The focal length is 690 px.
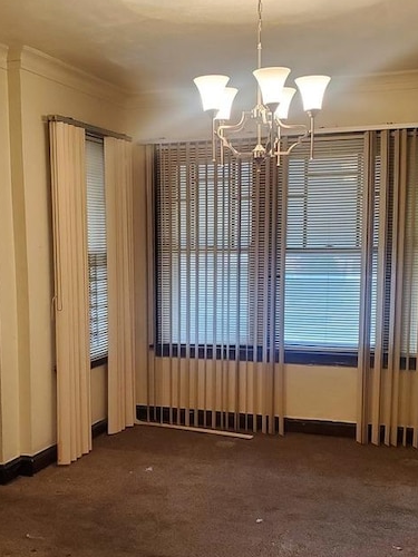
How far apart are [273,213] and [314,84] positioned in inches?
74.7

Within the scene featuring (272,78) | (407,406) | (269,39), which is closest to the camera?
(272,78)

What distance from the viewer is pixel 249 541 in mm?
3439

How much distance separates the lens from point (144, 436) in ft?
17.5

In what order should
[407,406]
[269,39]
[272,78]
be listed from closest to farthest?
[272,78] → [269,39] → [407,406]

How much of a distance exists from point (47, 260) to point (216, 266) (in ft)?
4.86

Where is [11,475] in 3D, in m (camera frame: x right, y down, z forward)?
(-1.26, 1.25, 4.22)

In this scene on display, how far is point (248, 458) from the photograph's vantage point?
15.7ft

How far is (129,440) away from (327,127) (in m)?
2.78

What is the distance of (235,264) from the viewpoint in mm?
5434

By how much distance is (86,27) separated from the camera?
12.6ft

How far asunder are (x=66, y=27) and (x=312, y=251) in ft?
8.14

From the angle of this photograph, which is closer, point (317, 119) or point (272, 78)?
point (272, 78)

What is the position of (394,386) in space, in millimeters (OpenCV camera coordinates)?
(1352, 795, 5119)

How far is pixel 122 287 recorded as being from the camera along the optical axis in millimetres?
5320

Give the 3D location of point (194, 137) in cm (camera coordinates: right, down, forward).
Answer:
(-12, -111, 558)

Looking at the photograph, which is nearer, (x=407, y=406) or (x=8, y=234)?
(x=8, y=234)

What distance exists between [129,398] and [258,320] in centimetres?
121

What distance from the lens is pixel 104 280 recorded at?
531 cm

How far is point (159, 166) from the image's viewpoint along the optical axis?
560 centimetres

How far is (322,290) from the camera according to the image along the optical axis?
5.36 m

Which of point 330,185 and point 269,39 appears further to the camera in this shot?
point 330,185

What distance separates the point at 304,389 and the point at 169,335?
1.17 meters
